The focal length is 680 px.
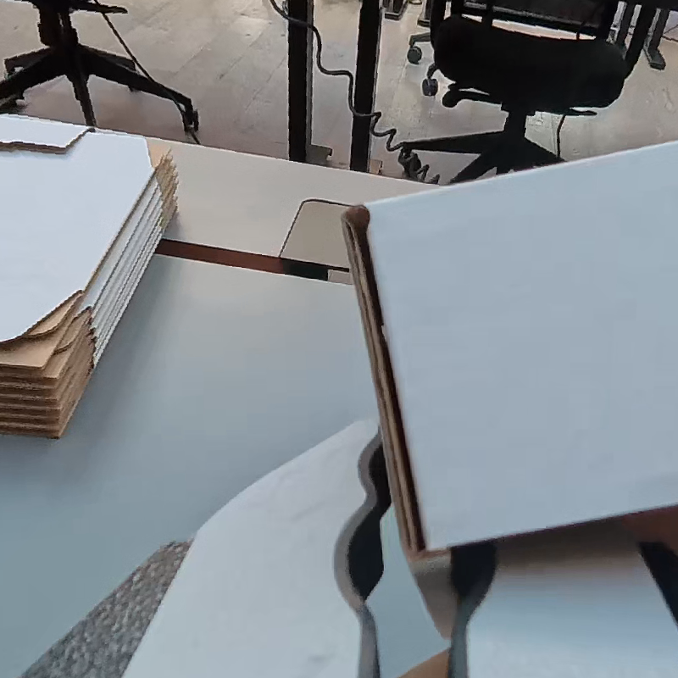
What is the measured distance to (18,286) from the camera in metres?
0.357

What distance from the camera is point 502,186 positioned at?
9.8 cm

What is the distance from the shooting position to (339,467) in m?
0.108

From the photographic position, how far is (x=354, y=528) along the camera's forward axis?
0.093m

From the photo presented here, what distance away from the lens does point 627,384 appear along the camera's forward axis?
0.268ft

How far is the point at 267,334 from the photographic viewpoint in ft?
1.380

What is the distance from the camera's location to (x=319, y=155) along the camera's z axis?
241.3 centimetres

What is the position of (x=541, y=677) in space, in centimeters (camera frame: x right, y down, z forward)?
(2.2, 3.7, 6.6)

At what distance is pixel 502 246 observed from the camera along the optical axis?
3.70 inches

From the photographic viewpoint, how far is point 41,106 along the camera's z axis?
2.645 metres

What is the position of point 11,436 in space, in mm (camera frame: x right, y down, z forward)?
(-151, 51, 339)
